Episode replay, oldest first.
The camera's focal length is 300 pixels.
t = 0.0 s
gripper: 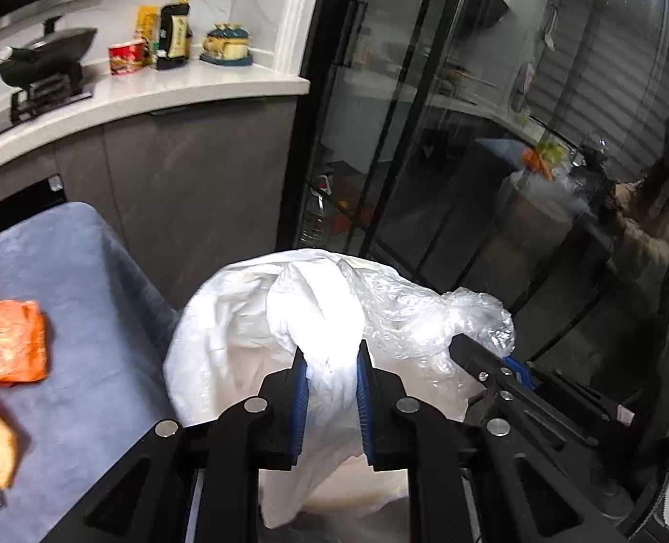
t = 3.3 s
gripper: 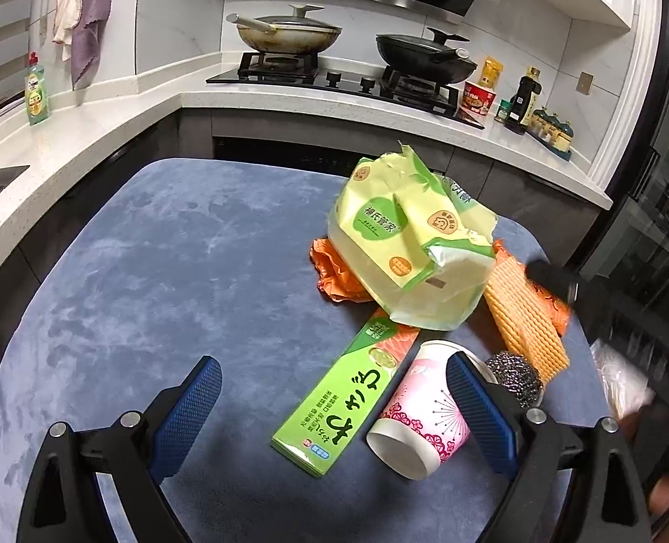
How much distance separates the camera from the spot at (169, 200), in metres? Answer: Around 0.337 m
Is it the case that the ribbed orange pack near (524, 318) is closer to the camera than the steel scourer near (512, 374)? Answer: Nope
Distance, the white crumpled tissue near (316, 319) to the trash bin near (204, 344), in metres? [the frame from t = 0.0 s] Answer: Around 0.139 m
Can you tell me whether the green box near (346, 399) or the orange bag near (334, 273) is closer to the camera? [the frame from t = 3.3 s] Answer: The green box
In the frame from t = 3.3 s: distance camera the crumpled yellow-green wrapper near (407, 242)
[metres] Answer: Around 0.200 m
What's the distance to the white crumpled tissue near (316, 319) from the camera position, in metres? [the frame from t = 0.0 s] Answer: Around 0.109 m
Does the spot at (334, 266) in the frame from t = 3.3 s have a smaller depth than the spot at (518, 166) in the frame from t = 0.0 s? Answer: Yep
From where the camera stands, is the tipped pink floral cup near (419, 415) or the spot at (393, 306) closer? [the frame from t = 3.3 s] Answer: The tipped pink floral cup near (419, 415)
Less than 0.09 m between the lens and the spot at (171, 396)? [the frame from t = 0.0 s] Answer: Nope
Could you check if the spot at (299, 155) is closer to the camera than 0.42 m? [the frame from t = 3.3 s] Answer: Nope
